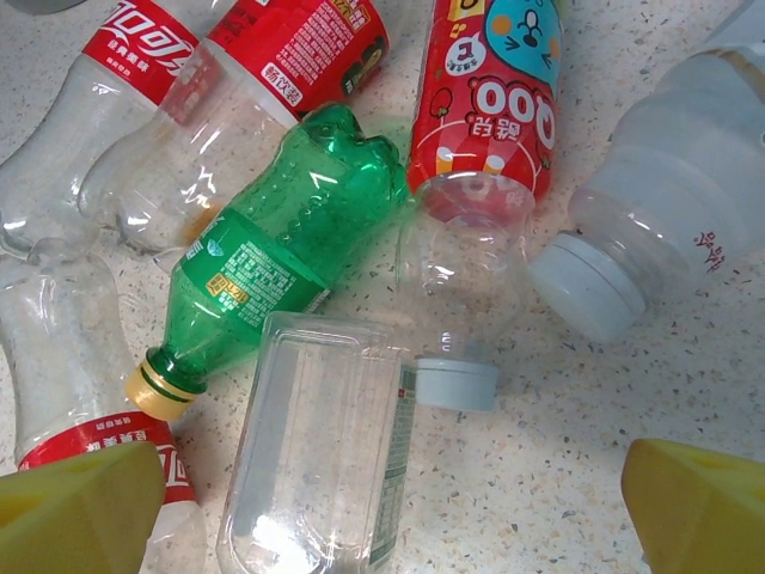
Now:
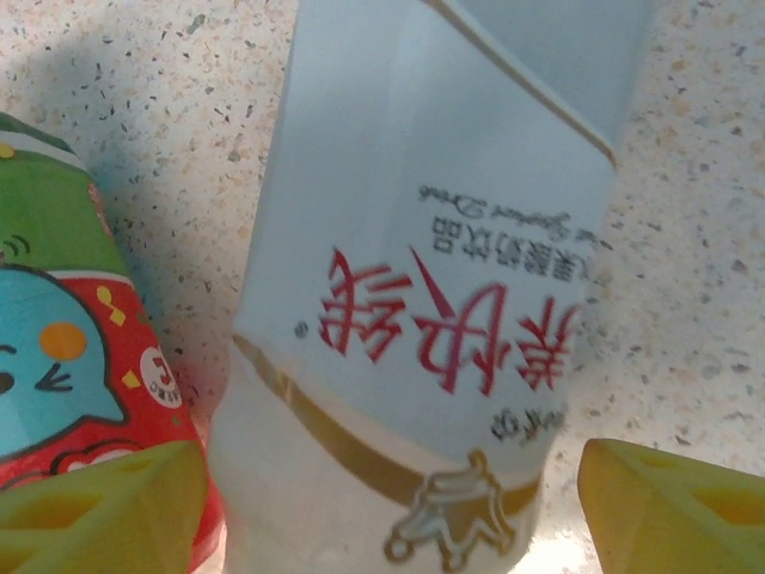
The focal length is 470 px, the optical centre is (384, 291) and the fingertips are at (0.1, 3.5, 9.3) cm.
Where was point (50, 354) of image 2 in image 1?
[550, 48]
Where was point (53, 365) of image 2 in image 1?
[549, 53]
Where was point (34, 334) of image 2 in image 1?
[549, 36]
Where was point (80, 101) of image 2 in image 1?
out of view
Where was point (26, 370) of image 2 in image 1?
[541, 45]
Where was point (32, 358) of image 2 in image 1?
[545, 43]
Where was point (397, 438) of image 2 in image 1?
out of view
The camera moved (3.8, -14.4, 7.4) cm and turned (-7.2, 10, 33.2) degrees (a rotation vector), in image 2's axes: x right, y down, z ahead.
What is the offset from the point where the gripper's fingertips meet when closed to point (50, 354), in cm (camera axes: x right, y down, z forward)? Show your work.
Same point in image 1: (550, 48)
Lens distortion: small
Corrected for the turn = (550, 48) rotated by (7.2, -10, -33.2) degrees = (292, -57)
Parallax in y = -57 - 354 = -411 px
Pixels from centre = -57 - 291 = -348 px
Depth = (focal length * move down - pixels from centre * move ahead) / parallax = (470 * (-14.4) - (-348) * 7.4) / (-411) = (-6768 - (-2575.2)) / (-411) = -4192.8 / (-411) = 10.2 cm
Right of the camera = (x - centre x) * depth / focal length = (50 - 384) * 10.2 / 470 = -7.2 cm
Down from the camera = (y - centre y) * depth / focal length = (354 - 291) * 10.2 / 470 = 1.4 cm
Offset = (right, down, depth) - fingertips = (-7.2, 1.4, 10.2) - (0.1, 3.5, 9.3) = (-7.3, -2.1, 0.9) cm
Between the fingers? no
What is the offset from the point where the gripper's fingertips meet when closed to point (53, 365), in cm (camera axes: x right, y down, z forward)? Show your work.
Same point in image 1: (549, 53)
Lens distortion: small
Corrected for the turn = (549, 53) rotated by (7.2, -10, -33.2) degrees = (294, -51)
Parallax in y = -51 - 365 = -416 px
Pixels from centre = -51 - 291 = -342 px
Depth = (focal length * move down - pixels from centre * move ahead) / parallax = (470 * (-14.4) - (-342) * 7.4) / (-416) = (-6768 - (-2530.8)) / (-416) = -4237.2 / (-416) = 10.2 cm
Right of the camera = (x - centre x) * depth / focal length = (53 - 384) * 10.2 / 470 = -7.2 cm
Down from the camera = (y - centre y) * depth / focal length = (365 - 291) * 10.2 / 470 = 1.6 cm
Offset = (right, down, depth) - fingertips = (-7.2, 1.6, 10.2) - (0.1, 3.5, 9.3) = (-7.3, -1.9, 0.9) cm
Between the fingers? no
